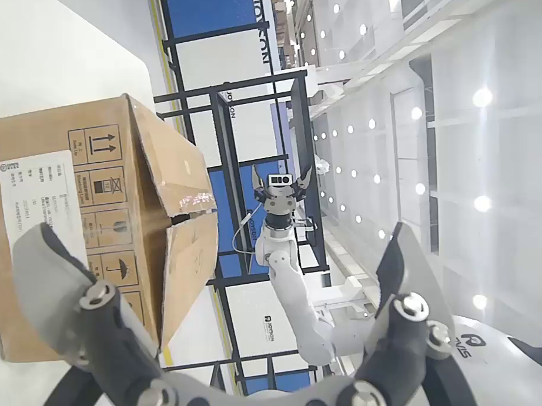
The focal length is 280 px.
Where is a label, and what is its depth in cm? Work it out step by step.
Position in the image: (37, 186)
Edges: (3, 217), (78, 206)
Span in the image = √((78 − 3)² + (217 − 206)²) = 76 px
True span ≈ 7.0 cm
Depth = focal length × true span ÷ span in the image = 280 × 7.0 ÷ 76 = 25.8 cm
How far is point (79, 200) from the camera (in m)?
0.25
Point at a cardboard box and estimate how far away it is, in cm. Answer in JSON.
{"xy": [106, 171], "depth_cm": 25.0}
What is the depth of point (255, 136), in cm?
313.5
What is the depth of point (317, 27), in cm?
574.5
